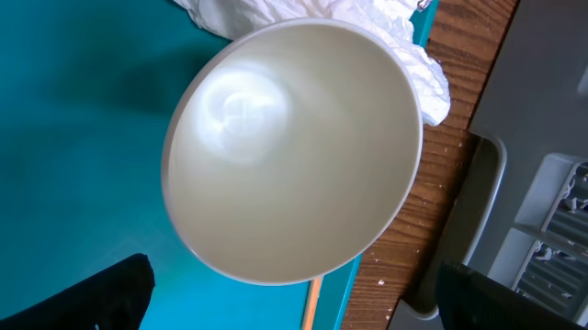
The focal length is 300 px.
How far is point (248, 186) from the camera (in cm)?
12.5
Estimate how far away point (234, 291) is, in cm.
19.0
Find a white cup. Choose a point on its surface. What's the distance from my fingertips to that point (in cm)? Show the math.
Where the fingertips would meet: at (292, 271), depth ≈ 9.5 cm
White cup: at (294, 157), depth ≈ 13.1 cm
Forward = object depth − fingertip depth = 13.1 − 9.5 = 3.6 cm
Right of the fingertips ≈ 0.1 cm
Down from the fingertips ≈ -3.7 cm
Total distance = √(forward² + right² + down²) = √(3.6² + 0.1² + (-3.7)²) = 5.2 cm
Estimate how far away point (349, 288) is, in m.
0.21
